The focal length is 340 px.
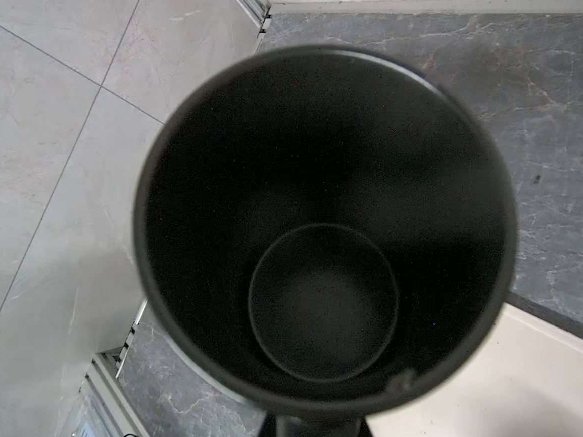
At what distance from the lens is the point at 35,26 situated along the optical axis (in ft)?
1.627

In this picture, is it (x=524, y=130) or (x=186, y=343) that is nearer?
(x=186, y=343)

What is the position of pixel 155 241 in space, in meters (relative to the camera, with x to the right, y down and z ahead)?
(-0.029, 0.005, 0.076)

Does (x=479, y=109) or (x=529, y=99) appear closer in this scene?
(x=529, y=99)

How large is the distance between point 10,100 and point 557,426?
725 mm

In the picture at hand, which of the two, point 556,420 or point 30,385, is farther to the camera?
point 30,385

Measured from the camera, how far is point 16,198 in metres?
0.537

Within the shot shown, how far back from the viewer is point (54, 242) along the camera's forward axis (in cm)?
58.8

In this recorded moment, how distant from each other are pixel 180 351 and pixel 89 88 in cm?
61.4

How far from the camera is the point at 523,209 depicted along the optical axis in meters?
0.326

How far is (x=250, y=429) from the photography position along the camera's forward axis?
1.465ft

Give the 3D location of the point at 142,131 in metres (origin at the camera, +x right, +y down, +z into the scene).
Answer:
(-0.263, -0.143, 0.633)

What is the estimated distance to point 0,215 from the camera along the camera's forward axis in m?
0.530

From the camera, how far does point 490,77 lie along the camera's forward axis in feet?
1.243

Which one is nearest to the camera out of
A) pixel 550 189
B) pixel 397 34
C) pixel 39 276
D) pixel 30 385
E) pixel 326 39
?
pixel 550 189

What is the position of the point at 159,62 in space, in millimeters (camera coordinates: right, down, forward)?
(-226, -253, 617)

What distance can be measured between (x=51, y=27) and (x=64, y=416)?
652 millimetres

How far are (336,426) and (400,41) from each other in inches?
19.75

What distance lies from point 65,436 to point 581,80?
3.169 feet

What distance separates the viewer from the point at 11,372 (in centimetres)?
60.2

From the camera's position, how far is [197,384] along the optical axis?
522 mm

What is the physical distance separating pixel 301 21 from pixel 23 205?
0.519 meters

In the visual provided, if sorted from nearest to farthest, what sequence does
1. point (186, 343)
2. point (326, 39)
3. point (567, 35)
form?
point (186, 343) < point (567, 35) < point (326, 39)
